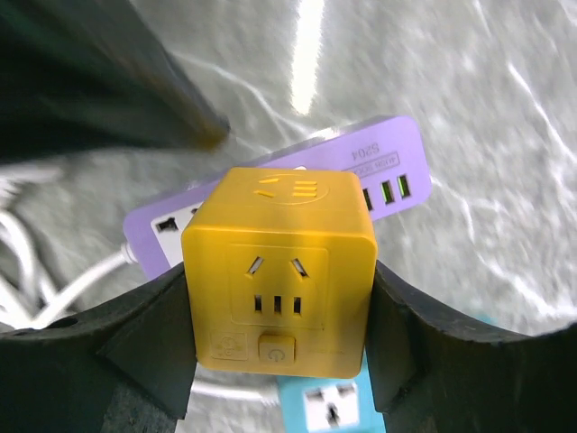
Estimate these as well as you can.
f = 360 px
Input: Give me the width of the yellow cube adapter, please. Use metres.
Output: 0.057 m.
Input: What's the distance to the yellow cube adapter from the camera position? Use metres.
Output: 0.104 m.
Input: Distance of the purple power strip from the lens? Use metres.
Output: 0.178 m.
